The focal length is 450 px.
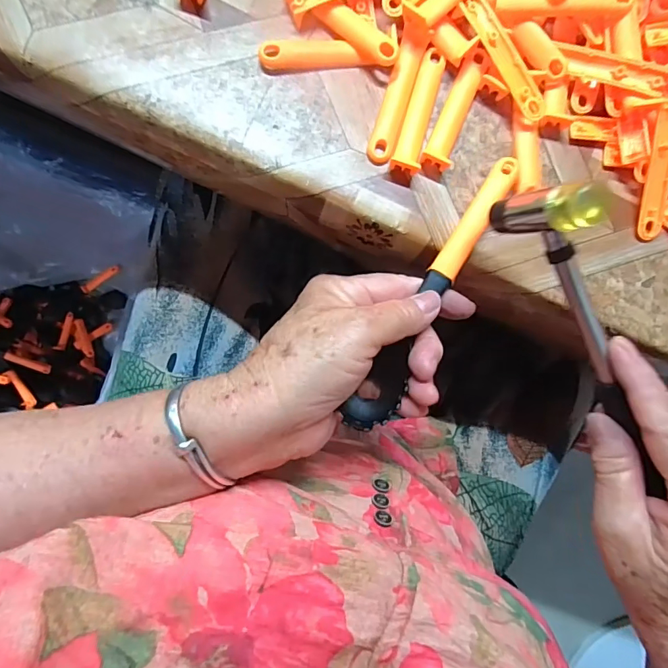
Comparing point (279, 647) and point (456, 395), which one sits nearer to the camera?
point (279, 647)

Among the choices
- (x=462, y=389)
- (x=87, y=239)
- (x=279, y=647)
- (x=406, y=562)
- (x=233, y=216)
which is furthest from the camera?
(x=87, y=239)

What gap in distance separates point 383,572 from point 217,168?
0.230 m

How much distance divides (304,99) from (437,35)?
0.084 metres

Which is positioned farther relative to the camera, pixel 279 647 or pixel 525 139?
pixel 525 139

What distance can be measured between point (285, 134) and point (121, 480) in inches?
7.78

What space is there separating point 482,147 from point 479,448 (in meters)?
0.265

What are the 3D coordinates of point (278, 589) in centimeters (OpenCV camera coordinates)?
(-2.3, 10.6, 18.6)

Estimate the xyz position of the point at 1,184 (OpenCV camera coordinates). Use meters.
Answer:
(-0.422, -0.189, 0.572)

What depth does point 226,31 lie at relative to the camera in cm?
25.2

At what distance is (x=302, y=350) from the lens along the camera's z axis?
8.08 inches

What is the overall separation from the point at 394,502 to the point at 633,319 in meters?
0.183

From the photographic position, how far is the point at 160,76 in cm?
24.7

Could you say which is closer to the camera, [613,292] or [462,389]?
[613,292]

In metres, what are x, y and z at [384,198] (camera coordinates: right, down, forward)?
(0.029, -0.077, 0.257)

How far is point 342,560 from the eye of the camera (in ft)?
0.656

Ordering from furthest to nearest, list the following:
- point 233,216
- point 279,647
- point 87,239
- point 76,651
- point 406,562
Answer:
point 87,239, point 233,216, point 406,562, point 279,647, point 76,651

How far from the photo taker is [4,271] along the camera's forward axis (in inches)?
30.12

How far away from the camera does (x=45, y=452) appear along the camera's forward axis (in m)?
0.205

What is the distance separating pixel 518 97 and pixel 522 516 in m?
0.348

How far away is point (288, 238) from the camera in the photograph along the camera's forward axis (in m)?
0.434

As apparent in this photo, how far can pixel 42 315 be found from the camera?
0.856 meters

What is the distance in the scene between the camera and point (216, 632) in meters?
0.171
